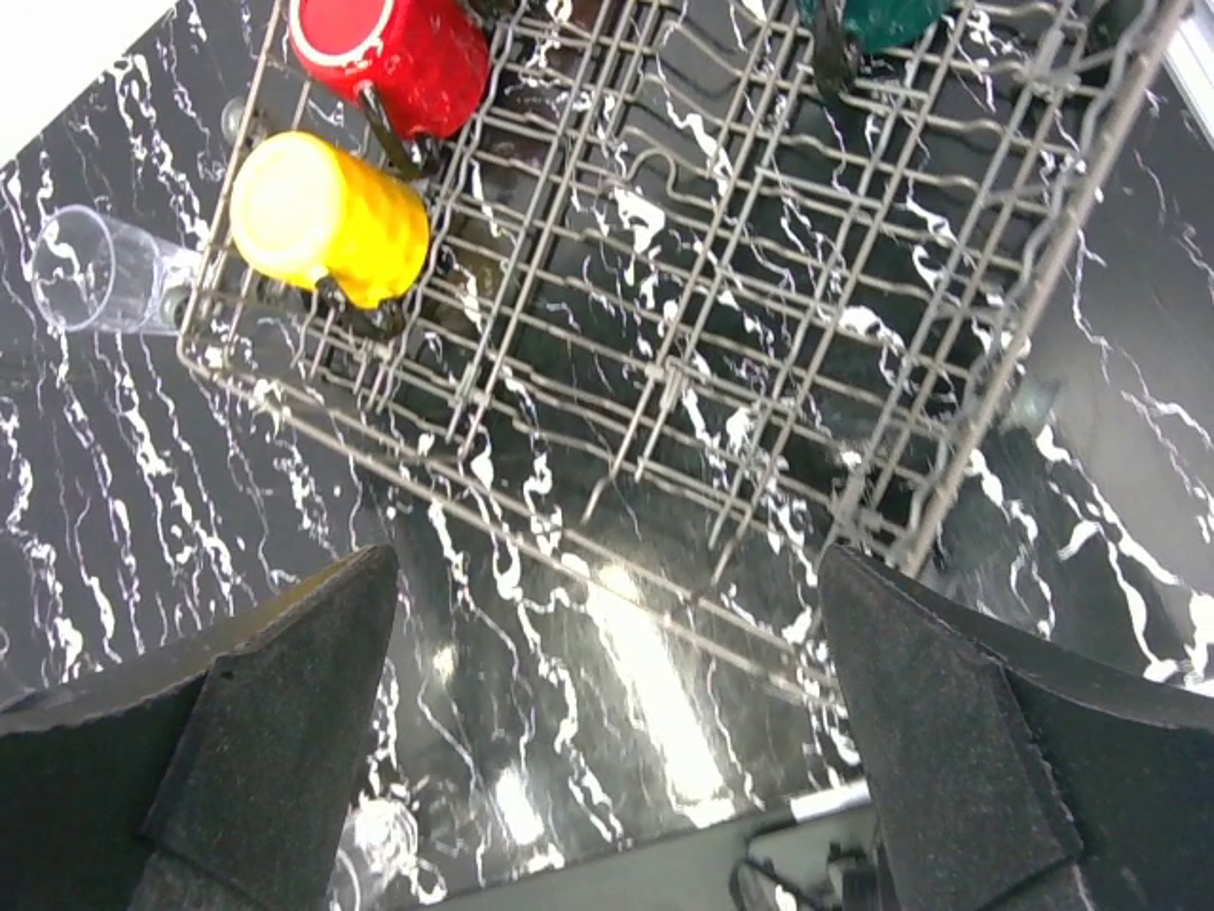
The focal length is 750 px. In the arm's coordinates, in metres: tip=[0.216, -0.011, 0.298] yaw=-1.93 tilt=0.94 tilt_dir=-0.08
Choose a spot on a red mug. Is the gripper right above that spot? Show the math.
Red mug: at (410, 57)
Going straight down, the gripper lands at: (800, 506)
Offset right in the image ≈ -0.198 m
Offset up in the image ≈ 0.254 m
Image right, in the arm's axes = (cos(yaw), sin(yaw)) = (cos(-1.93), sin(-1.93)) = (-0.352, -0.936)
Image up, in the arm's axes = (-sin(yaw), cos(yaw)) = (0.936, -0.352)
Move = offset right × image right + offset up × image up = -0.198 × (-0.352, -0.936) + 0.254 × (0.936, -0.352) = (0.307, 0.096) m
New position = tip + move = (0.216, -0.011) + (0.307, 0.096) = (0.523, 0.085) m
Length of the move = √(0.307² + 0.096²) = 0.322 m
Lined up (within 0.02 m)? 0.322 ≥ 0.02, so no
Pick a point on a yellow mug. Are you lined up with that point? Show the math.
Yellow mug: at (317, 213)
Going straight down, the gripper lands at: (800, 506)
Offset right in the image ≈ -0.246 m
Offset up in the image ≈ 0.166 m
Image right, in the arm's axes = (cos(yaw), sin(yaw)) = (cos(-1.93), sin(-1.93)) = (-0.352, -0.936)
Image up, in the arm's axes = (-sin(yaw), cos(yaw)) = (0.936, -0.352)
Move = offset right × image right + offset up × image up = -0.246 × (-0.352, -0.936) + 0.166 × (0.936, -0.352) = (0.242, 0.172) m
New position = tip + move = (0.216, -0.011) + (0.242, 0.172) = (0.458, 0.161) m
Length of the move = √(0.242² + 0.172²) = 0.297 m
Lined up (within 0.02 m)? 0.297 ≥ 0.02, so no
